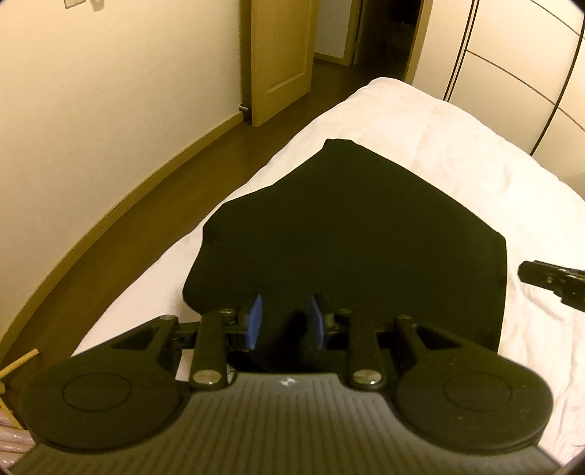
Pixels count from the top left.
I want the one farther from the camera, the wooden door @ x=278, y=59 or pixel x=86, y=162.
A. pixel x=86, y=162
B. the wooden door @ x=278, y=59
B
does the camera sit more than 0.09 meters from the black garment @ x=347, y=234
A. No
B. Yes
B
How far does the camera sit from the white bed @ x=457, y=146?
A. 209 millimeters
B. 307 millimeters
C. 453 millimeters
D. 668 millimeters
D
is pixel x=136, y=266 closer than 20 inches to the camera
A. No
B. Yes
A
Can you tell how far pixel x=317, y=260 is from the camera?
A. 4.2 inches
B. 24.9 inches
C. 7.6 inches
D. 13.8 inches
C
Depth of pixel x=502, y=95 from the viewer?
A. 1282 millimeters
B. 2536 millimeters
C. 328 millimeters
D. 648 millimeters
A
